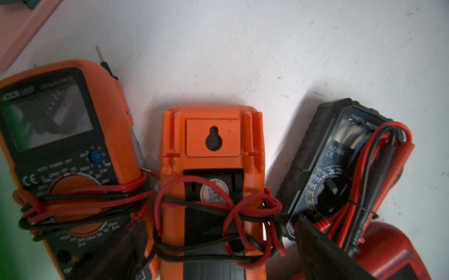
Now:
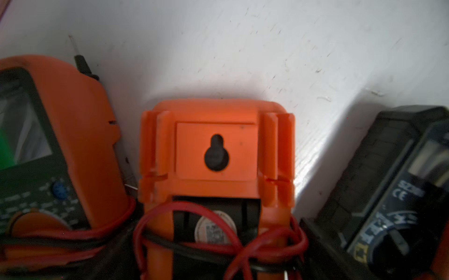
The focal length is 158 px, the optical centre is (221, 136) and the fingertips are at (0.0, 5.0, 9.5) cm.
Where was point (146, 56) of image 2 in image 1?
[156, 64]
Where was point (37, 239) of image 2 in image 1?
[79, 194]
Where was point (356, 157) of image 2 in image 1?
[306, 135]
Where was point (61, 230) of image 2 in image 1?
[98, 186]
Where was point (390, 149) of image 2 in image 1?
[322, 126]
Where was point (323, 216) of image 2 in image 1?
[288, 178]
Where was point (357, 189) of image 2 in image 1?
[306, 154]
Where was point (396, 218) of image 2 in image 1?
[329, 171]
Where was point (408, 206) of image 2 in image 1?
[335, 161]
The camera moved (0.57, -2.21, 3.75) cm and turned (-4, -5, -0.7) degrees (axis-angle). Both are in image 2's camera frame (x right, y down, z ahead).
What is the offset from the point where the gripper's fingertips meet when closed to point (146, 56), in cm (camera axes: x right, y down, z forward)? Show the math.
Match in image 1: (156, 64)
Lens distortion: small
Without the rotation = (156, 64) rotated by (4, 5, 0.7) degrees = (171, 52)
Shift in x = 171 - 146 = 25 px
Pixels from centre = 171 - 221 = -50 px
Depth = (focal length · move right - pixels from centre · move ahead) / shift = (158 · 0.57 - (-50) · 3.75) / 25 = (90.06 - (-187.5)) / 25 = 277.56 / 25 = 11.1 cm
Right of the camera ≈ -5.3 cm
Down from the camera ≈ -5.3 cm
From the fingertips = (right, down, depth) - fingertips = (-5.3, -5.3, 11.1) - (0.0, 5.0, 9.5) = (-5.3, -10.3, 1.6) cm
Between the fingers? no
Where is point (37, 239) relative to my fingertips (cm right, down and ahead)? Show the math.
Match in image 1: (79, 194)
Lens distortion: small
Without the rotation = (79, 194) rotated by (4, 5, 0.7) degrees = (104, 177)
Shift in x = 104 - 37 = 67 px
Pixels from centre = 104 - 221 = -117 px
Depth = (focal length · move right - pixels from centre · move ahead) / shift = (158 · 0.57 - (-117) · 3.75) / 67 = (90.06 - (-438.75)) / 67 = 528.81 / 67 = 7.9 cm
Right of the camera ≈ -9.3 cm
Down from the camera ≈ 4.9 cm
From the fingertips = (right, down, depth) - fingertips = (-9.3, 4.9, 7.9) - (0.0, 5.0, 9.5) = (-9.3, -0.1, -1.6) cm
Between the fingers? no
